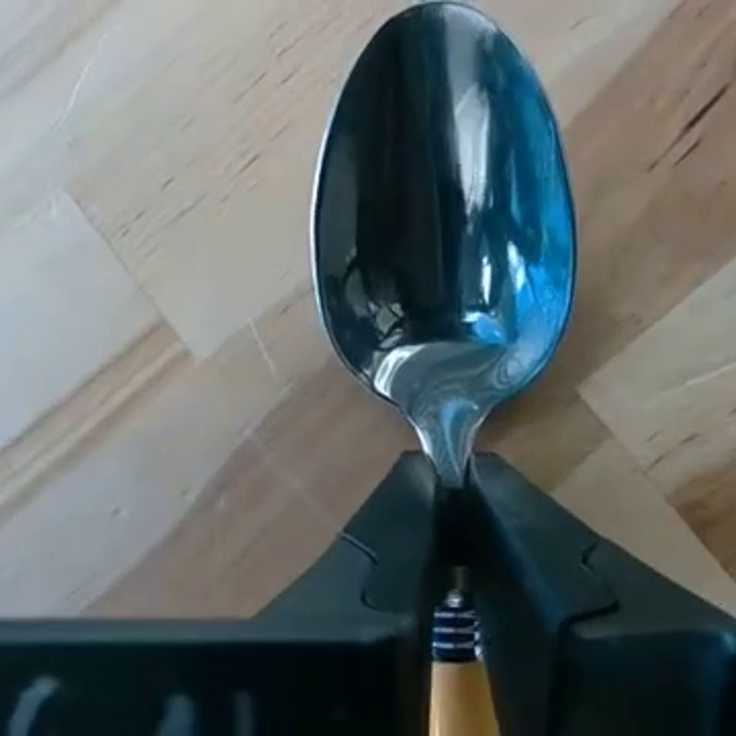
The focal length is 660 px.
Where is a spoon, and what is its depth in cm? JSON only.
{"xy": [444, 205], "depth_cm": 10.1}
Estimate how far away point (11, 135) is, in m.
0.120
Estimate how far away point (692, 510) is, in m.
0.107
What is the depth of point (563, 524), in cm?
7.9
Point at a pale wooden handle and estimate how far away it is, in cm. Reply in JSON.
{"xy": [448, 702], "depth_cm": 10.2}
